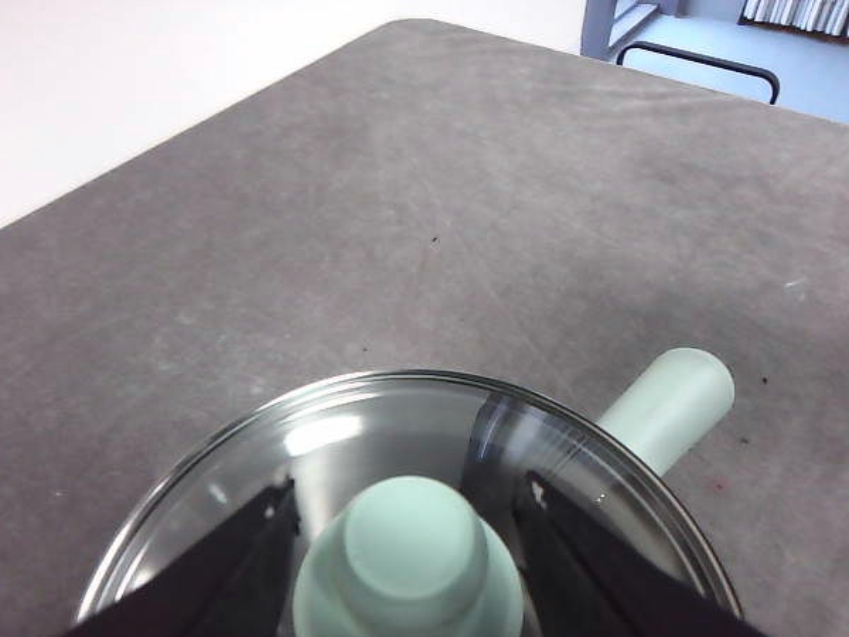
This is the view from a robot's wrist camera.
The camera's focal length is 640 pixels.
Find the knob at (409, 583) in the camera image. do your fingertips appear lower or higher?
Higher
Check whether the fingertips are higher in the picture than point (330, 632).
Yes
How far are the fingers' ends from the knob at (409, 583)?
About 1.6 cm
